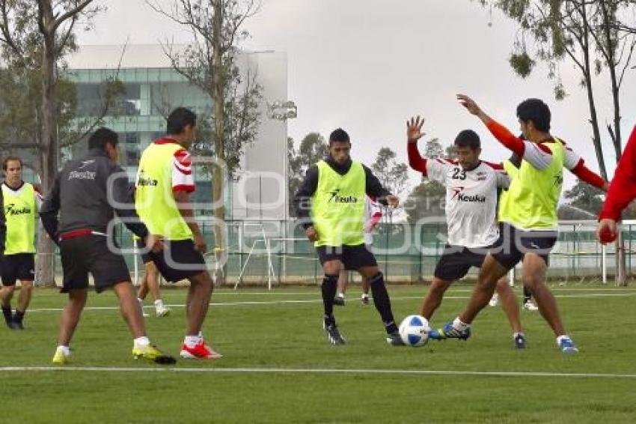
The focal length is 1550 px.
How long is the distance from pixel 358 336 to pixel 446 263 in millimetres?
1731

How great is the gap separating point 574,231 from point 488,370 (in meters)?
34.7

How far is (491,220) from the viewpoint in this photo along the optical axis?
49.7 ft

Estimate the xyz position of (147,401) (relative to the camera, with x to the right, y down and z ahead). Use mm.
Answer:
(-1082, 1200, 9797)

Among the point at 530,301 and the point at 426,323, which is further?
the point at 530,301

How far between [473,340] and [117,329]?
4.56m

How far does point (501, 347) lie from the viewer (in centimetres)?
1445

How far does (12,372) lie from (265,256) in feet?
105

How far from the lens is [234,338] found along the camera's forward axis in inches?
633

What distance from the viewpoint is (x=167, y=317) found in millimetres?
20969

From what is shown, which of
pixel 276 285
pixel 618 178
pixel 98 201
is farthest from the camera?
pixel 276 285

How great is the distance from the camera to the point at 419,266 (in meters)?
44.7

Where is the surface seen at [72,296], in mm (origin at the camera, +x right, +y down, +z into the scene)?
(-2050, 704, 12953)

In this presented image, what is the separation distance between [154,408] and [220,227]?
1454 inches

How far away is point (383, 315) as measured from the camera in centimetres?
1515

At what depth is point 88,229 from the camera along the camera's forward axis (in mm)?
12547

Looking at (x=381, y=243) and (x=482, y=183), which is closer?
(x=482, y=183)

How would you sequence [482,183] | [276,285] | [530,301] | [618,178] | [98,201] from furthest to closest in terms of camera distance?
[276,285], [530,301], [482,183], [98,201], [618,178]

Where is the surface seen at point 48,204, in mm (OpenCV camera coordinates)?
(-2271, -60, 13039)

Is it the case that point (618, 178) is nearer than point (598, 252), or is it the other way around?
point (618, 178)

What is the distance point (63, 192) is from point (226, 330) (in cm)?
527

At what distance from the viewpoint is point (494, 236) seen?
15.0 m

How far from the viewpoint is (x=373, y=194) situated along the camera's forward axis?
15680mm
